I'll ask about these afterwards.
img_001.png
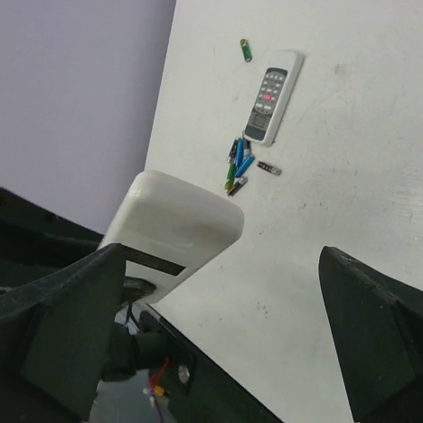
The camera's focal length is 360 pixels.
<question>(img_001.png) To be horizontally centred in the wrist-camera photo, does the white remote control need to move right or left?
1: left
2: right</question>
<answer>1</answer>
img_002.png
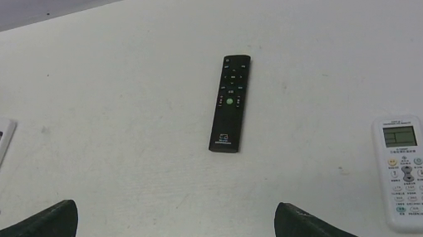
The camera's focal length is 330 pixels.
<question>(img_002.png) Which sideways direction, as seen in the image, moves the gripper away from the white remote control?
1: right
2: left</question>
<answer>2</answer>
